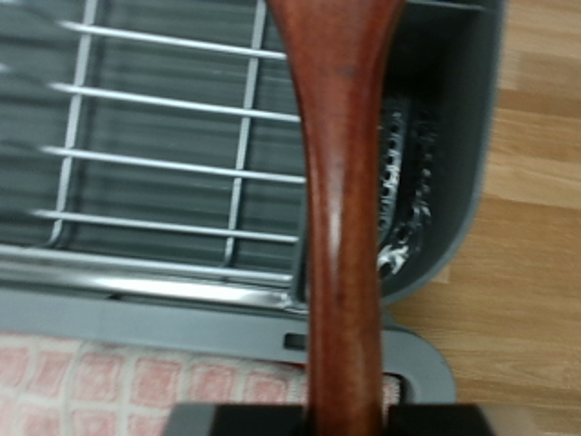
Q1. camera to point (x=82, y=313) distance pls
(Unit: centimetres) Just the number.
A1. 20.5

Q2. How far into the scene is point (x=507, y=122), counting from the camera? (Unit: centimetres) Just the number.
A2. 33.2

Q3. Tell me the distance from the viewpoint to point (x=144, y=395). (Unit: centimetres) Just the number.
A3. 22.2

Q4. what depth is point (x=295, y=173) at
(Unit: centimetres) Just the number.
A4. 29.2

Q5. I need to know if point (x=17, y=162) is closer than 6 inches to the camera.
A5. No

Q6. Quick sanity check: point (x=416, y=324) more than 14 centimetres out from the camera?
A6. Yes

